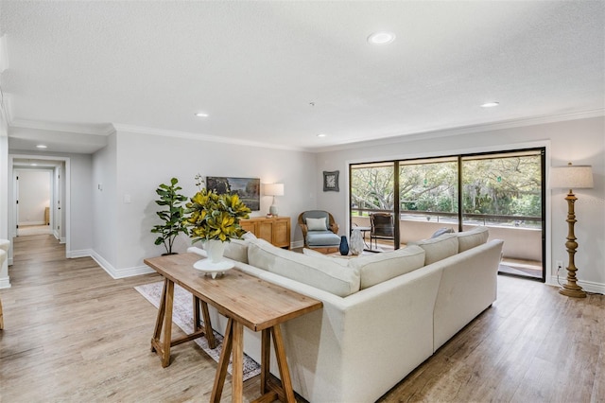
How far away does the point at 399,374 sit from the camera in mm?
1972

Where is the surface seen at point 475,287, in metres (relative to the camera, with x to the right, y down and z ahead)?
(1.64, 0.81, 2.87)

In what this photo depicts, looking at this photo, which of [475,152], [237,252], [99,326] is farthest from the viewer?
[475,152]

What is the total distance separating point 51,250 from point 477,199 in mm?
8417

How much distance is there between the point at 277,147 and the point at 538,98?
4415 millimetres

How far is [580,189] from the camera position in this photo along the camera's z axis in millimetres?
3887

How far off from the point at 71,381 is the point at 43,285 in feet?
9.34

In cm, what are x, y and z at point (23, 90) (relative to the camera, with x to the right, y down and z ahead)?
(-271, -108, 295)

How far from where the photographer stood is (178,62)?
7.68 ft

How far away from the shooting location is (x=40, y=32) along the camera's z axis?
191 centimetres

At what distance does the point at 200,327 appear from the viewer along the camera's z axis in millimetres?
2709

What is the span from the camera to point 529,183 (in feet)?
14.3

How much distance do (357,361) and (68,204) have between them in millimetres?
6603

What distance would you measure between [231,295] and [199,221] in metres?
0.55

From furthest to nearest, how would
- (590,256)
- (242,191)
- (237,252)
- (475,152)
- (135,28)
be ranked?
(242,191), (475,152), (590,256), (237,252), (135,28)

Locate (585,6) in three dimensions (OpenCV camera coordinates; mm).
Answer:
(1530, -1055, 1642)

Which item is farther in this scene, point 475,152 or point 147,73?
point 475,152

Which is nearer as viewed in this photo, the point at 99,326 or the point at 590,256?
the point at 99,326

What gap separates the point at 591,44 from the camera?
2061 mm

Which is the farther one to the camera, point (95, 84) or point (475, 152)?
point (475, 152)

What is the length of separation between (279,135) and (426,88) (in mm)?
2886

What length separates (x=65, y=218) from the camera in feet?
21.6

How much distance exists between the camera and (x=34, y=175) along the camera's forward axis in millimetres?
10602
